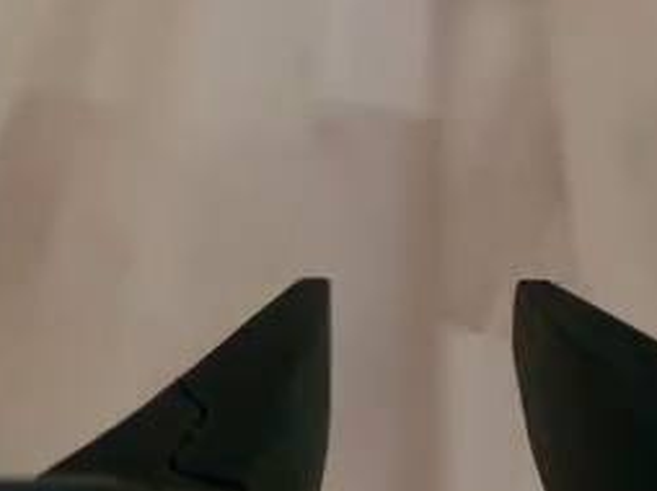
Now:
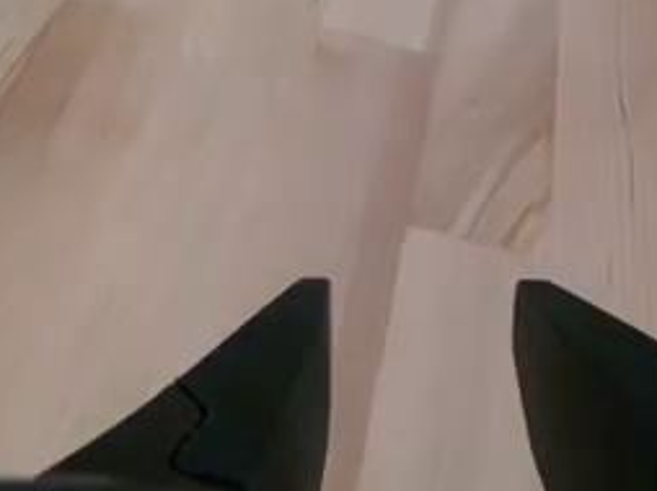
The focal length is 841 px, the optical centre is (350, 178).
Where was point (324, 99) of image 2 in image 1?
[332, 187]
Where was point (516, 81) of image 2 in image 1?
[522, 142]
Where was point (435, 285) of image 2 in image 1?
[482, 396]
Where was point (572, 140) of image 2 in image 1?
[589, 205]
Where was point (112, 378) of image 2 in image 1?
out of view
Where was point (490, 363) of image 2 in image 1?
hidden
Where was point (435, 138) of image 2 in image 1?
[454, 220]
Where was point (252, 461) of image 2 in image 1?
on the gripper
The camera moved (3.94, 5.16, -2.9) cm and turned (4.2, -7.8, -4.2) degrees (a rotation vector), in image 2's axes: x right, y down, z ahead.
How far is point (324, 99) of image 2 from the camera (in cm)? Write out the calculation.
In image 1: (332, 187)
Lens distortion: small
Corrected for the turn = (332, 187) rotated by (-4.2, 7.8, 4.2) degrees = (444, 252)
Shift in y = 252 - 99 = 153 px
Pixels from centre = 252 - 178 = 74 px
Depth = (focal length × move down - pixels from centre × move ahead) / shift = (841 × 5.16 - 74 × (-2.9)) / 153 = (4339.56 - (-214.6)) / 153 = 4554.16 / 153 = 29.8 cm
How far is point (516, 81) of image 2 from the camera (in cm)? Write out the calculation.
In image 1: (522, 142)
Lens distortion: small
Corrected for the turn = (522, 142) rotated by (-4.2, 7.8, 4.2) degrees = (645, 221)
Shift in y = 221 - 81 = 140 px
Pixels from centre = 221 - 178 = 43 px
Depth = (focal length × move down - pixels from centre × move ahead) / shift = (841 × 5.16 - 43 × (-2.9)) / 140 = (4339.56 - (-124.7)) / 140 = 4464.26 / 140 = 31.9 cm
